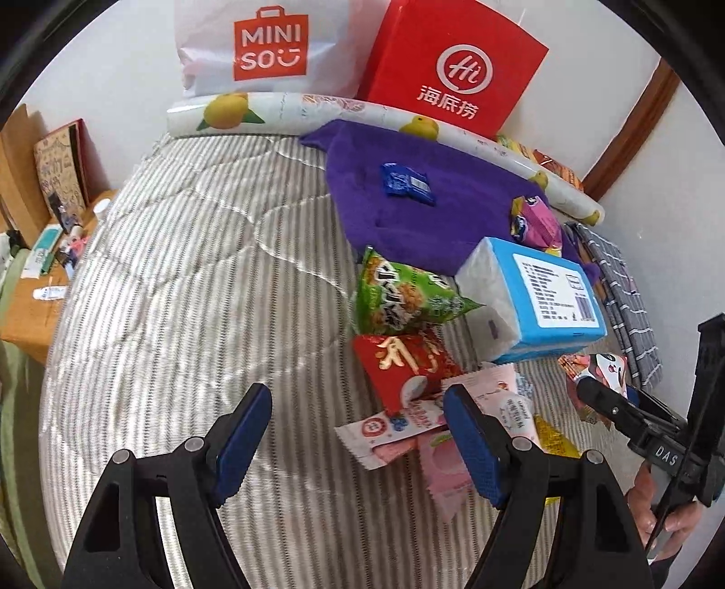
Which of the striped quilted bed at (190,281) or the rolled lemon-print mat at (253,113) is the shorter distance from the camera?
A: the striped quilted bed
B: the rolled lemon-print mat

A

Which of the red crisp bag at (398,363) or the purple fleece towel at (435,218) is the shorter distance from the camera?
A: the purple fleece towel
B: the red crisp bag

B

Which of point (321,404) or the small blue sachet at (405,184) is the shorter distance from the camera?
A: point (321,404)
B: the small blue sachet at (405,184)

A

Which of the crumpled pink bag at (534,222) or the green crisp bag at (398,295) is the shorter distance from the camera?
A: the crumpled pink bag
B: the green crisp bag

B

Which of point (529,179) or point (556,427) is the shorter distance from the camera?
A: point (556,427)
B: point (529,179)

A

